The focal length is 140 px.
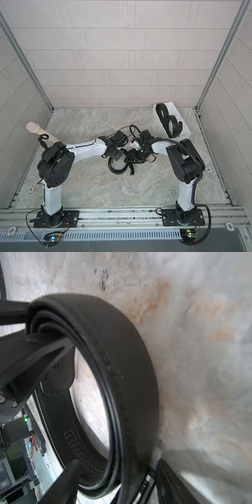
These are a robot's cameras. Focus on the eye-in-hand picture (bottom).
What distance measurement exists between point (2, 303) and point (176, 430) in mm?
132

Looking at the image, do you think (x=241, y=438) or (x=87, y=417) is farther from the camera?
(x=87, y=417)

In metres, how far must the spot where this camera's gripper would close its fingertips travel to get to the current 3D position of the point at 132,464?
0.025

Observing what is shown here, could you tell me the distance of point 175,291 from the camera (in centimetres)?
7.2

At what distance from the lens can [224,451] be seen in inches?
2.72

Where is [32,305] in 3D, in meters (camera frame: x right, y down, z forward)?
(-0.058, -0.042, 0.086)

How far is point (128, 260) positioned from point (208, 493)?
0.132 m

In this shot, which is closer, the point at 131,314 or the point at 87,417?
the point at 131,314

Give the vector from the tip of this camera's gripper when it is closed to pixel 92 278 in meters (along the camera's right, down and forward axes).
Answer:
(-0.021, -0.127, 0.019)

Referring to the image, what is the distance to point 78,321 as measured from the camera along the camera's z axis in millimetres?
68

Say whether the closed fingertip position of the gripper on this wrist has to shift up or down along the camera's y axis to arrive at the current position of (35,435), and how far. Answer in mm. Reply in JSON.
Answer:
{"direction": "down", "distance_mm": 101}

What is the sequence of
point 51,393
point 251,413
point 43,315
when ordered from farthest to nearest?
point 51,393, point 43,315, point 251,413

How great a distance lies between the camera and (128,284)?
0.295 feet

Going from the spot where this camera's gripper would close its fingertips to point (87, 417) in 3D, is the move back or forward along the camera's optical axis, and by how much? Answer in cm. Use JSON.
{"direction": "forward", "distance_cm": 7.0}

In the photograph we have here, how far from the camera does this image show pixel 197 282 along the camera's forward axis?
6.5 centimetres

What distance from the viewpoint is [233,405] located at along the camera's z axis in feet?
0.209

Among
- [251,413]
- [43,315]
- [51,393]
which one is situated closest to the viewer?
[251,413]

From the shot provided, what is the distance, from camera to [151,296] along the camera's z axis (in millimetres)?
81

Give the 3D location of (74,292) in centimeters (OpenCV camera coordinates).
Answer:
(-5.0, -7.6, 13.5)

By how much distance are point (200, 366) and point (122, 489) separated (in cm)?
7.5

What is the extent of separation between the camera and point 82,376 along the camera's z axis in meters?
0.151

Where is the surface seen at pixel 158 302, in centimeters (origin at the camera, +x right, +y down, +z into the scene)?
(1.7, -3.8, 7.9)

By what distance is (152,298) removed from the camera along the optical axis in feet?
0.264

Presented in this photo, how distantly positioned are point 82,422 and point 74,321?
13.5cm

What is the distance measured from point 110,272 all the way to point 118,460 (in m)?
0.111

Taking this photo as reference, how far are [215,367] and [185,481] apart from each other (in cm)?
6.7

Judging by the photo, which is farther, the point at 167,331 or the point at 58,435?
the point at 58,435
